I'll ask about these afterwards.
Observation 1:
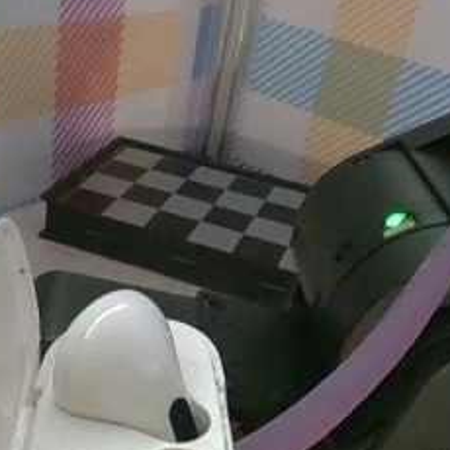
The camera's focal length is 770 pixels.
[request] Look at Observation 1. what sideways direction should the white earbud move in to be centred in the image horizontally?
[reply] Right
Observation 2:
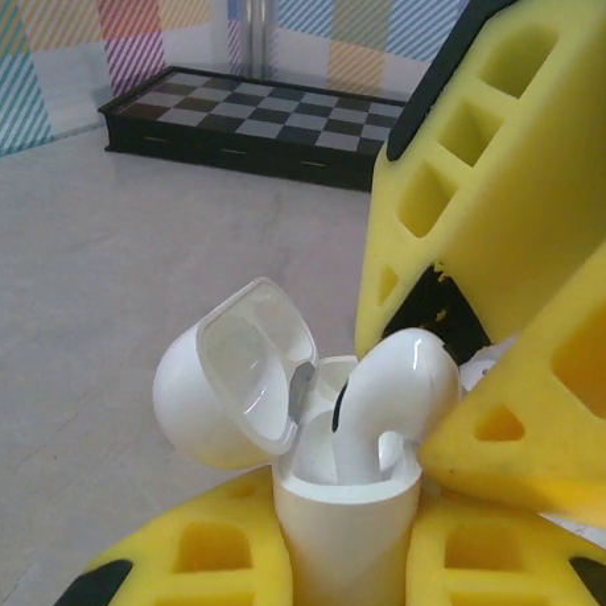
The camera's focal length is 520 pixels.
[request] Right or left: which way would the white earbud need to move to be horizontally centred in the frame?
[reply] Left
